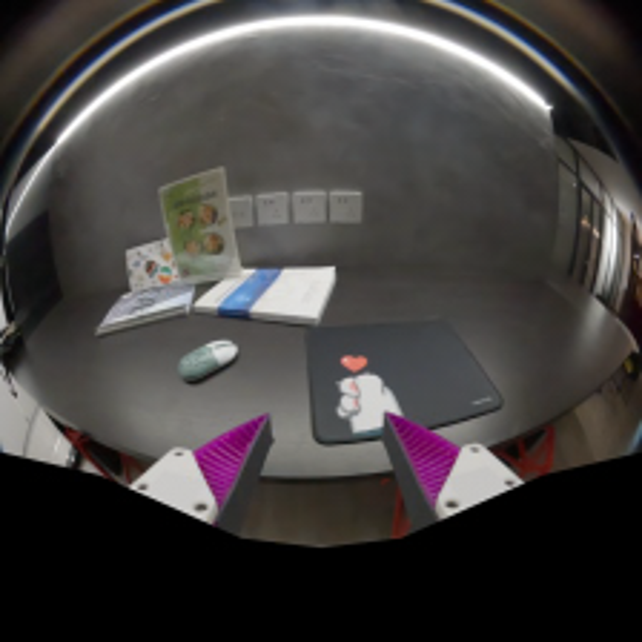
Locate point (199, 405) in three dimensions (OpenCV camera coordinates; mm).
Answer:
(-176, 123, 317)

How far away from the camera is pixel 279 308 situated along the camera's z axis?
1.666 feet

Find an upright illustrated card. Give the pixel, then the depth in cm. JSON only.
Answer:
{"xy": [193, 213], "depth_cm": 56.7}

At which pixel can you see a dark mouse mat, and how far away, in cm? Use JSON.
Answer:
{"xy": [431, 368], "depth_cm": 37.9}

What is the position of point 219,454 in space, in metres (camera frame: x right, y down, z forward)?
(-0.050, 0.065, 0.102)

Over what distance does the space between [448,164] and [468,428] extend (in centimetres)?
71.2

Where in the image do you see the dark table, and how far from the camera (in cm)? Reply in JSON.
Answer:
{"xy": [116, 388], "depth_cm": 32.0}

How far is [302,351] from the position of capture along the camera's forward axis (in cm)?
42.7

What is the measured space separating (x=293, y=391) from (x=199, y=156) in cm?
68.8

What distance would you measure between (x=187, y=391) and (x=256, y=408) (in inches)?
4.75

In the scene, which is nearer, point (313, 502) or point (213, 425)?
point (213, 425)

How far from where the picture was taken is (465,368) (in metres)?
0.372

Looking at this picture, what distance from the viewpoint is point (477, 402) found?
30.4 cm

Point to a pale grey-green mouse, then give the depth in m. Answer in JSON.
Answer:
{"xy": [210, 359], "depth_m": 0.369}

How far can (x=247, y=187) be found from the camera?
2.006 ft

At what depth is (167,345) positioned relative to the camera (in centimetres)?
43.7

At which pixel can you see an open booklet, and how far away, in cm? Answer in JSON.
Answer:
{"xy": [144, 305], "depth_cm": 56.4}

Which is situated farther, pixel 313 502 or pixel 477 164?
pixel 313 502

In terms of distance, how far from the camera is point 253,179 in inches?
23.61

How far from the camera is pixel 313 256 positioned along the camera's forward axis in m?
0.725

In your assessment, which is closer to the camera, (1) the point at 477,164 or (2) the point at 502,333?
(2) the point at 502,333

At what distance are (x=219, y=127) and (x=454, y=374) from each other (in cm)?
82.8
